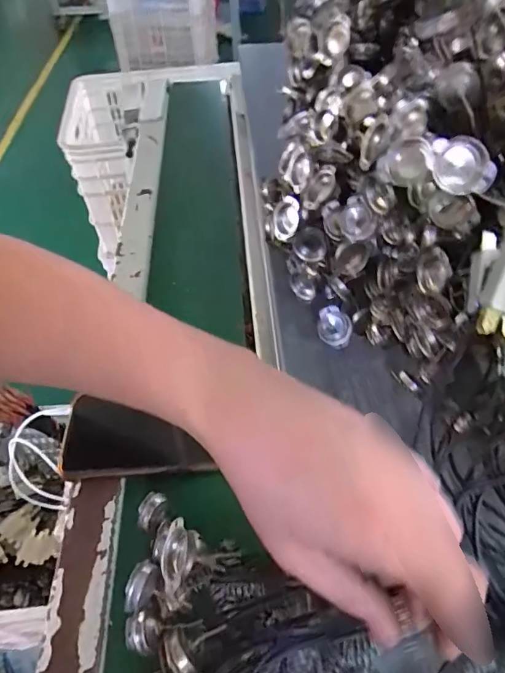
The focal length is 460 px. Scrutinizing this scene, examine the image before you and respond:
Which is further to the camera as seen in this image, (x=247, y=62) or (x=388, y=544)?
(x=247, y=62)

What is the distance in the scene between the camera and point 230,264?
0.69 metres

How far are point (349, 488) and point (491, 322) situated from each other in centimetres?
13.2

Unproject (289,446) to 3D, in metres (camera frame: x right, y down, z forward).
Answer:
(0.016, 0.048, 0.203)

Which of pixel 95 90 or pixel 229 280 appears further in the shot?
pixel 95 90

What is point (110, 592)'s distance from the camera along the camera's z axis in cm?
30.3

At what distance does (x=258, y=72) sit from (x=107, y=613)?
1.01 metres

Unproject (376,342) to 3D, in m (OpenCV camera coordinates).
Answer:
(0.102, 0.005, 0.377)

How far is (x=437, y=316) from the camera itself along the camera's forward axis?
0.31 metres

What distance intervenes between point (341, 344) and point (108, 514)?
8.87 inches

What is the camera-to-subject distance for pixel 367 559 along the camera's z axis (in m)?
0.18

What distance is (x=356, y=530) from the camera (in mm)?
183

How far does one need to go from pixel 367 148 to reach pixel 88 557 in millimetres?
349

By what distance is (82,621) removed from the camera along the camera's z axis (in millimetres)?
290

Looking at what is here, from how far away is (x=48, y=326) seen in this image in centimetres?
24.3

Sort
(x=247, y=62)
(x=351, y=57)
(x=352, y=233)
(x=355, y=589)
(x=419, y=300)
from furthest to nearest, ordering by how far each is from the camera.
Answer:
(x=247, y=62) → (x=351, y=57) → (x=352, y=233) → (x=419, y=300) → (x=355, y=589)

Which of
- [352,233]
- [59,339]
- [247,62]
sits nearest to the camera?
[59,339]

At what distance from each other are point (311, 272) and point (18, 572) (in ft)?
2.43

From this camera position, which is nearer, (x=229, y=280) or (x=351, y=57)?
(x=351, y=57)

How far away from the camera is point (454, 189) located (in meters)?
0.27

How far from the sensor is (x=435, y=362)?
37.1 centimetres

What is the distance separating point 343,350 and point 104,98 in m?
1.07

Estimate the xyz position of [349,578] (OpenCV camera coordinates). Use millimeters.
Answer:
(43, 108, 205)
